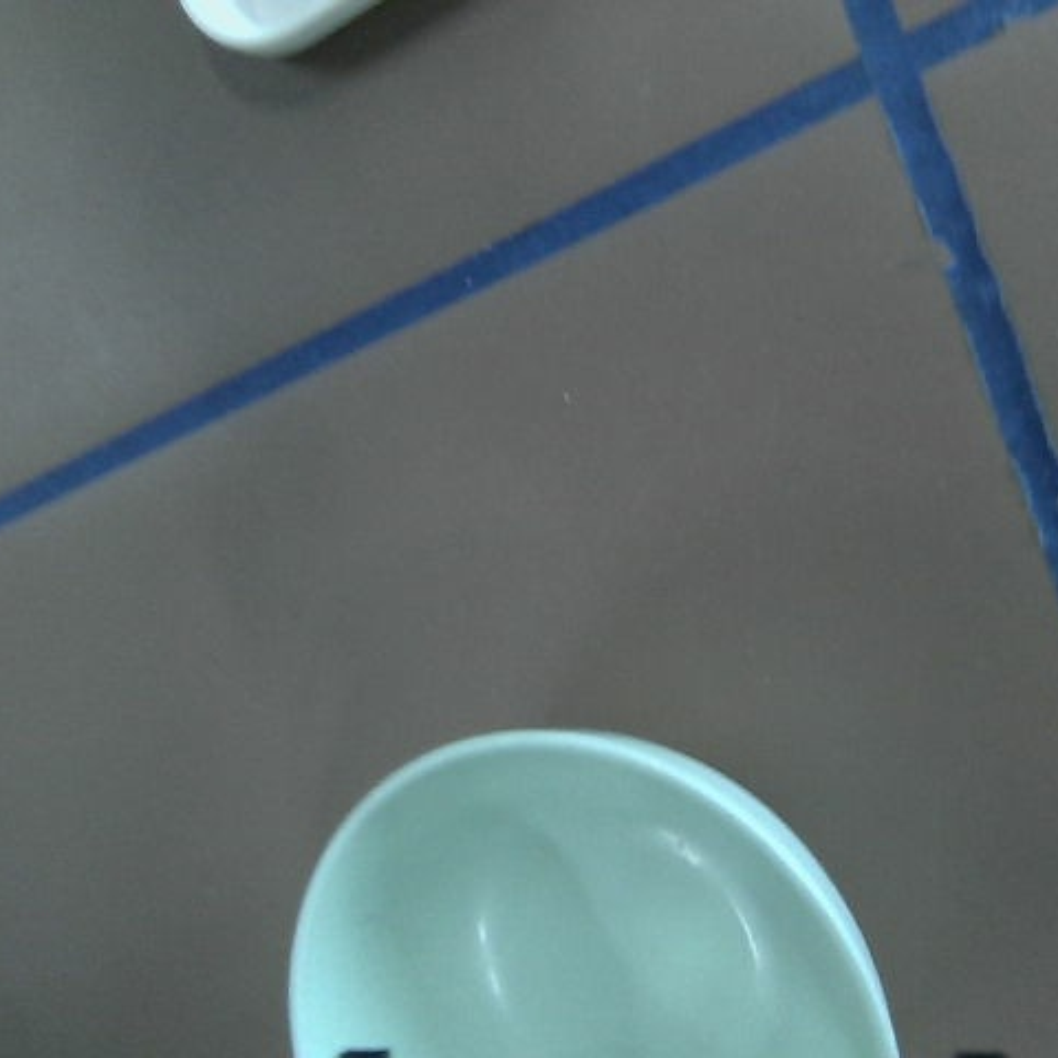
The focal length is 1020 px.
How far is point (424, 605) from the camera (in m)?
0.279
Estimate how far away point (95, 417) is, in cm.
32.0
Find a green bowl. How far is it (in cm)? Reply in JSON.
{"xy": [538, 893], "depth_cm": 25.8}
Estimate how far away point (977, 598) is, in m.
0.226
